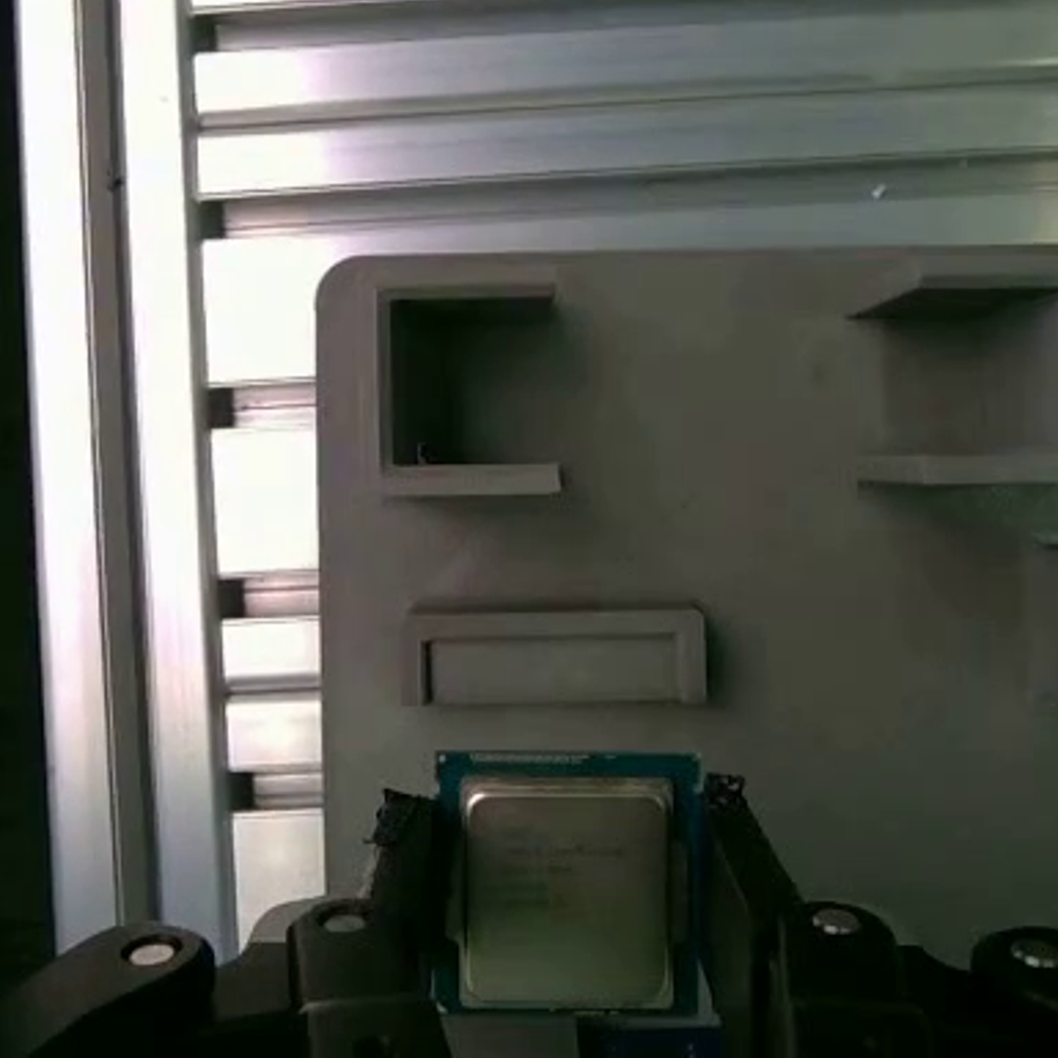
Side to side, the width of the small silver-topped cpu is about 2.8 centimeters.
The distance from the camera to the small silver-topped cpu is 14.7 centimeters.
